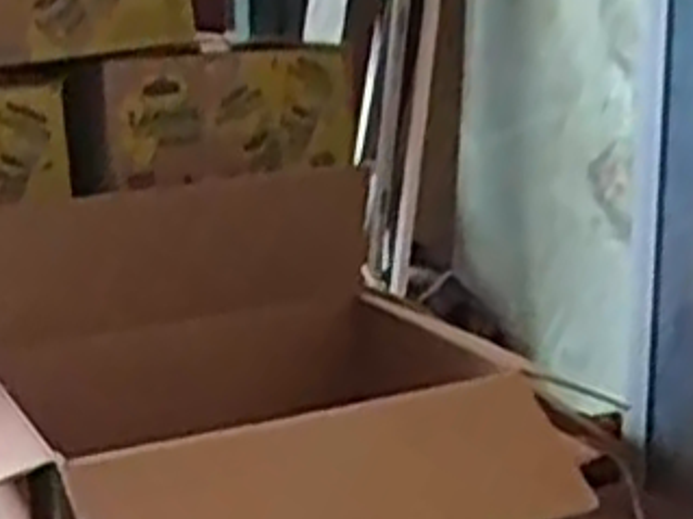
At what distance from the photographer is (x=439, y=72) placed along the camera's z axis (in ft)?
7.441

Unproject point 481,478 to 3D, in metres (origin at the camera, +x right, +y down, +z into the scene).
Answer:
(0.089, 0.145, 0.890)

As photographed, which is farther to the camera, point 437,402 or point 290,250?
point 290,250

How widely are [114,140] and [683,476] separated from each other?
0.695m

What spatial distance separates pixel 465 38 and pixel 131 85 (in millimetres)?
1235

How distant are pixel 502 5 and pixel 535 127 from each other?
201 mm

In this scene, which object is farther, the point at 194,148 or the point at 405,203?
the point at 405,203

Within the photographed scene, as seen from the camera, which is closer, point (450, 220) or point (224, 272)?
point (224, 272)

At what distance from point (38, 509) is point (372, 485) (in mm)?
231

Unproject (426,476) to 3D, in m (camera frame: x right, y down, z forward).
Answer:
(0.054, 0.147, 0.909)

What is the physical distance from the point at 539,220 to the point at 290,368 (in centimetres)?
117.2

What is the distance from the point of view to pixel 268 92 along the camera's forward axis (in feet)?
4.036

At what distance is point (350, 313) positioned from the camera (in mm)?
1123

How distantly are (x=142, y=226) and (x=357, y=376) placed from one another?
0.734 ft

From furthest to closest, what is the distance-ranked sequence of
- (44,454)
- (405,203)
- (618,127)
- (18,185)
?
1. (405,203)
2. (618,127)
3. (18,185)
4. (44,454)

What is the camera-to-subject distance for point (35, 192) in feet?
3.637

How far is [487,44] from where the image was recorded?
223.8 centimetres

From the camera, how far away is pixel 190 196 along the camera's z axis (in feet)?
3.726

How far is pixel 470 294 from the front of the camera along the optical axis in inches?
96.59

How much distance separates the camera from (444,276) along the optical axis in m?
2.453

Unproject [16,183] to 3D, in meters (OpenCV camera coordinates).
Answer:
(-0.267, -0.062, 1.076)

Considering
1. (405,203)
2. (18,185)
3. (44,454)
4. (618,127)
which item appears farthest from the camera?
(405,203)

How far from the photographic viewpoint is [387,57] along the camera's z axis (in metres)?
2.267
